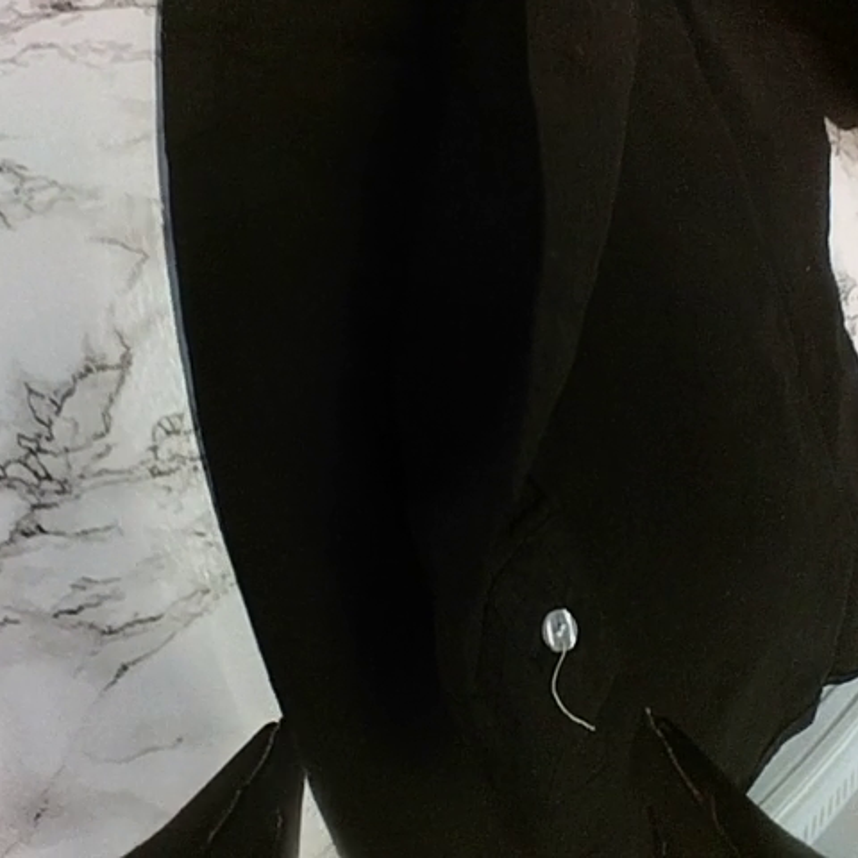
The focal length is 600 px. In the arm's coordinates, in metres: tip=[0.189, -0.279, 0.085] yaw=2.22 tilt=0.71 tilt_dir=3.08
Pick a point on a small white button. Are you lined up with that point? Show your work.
Small white button: pixel (558, 628)
Going straight down, the gripper lands at: (340, 657)
Error right in the image ≈ 0.071 m
Error up in the image ≈ 0.000 m
Image right, in the arm's axes = (cos(yaw), sin(yaw)) = (cos(2.22), sin(2.22)) = (-0.605, 0.797)
Image up, in the arm's axes = (-sin(yaw), cos(yaw)) = (-0.797, -0.605)
Move = error right · image right + error up · image up = 0.071 · (-0.605, 0.797) + 0.000 · (-0.797, -0.605) = (-0.043, 0.057) m
Target = tip + move = (0.189, -0.279) + (-0.043, 0.057) = (0.146, -0.222) m
Length of the move = √((-0.043)² + 0.057²) = 0.071 m
Lined up (within 0.02 m)? 0.071 ≥ 0.02, so no
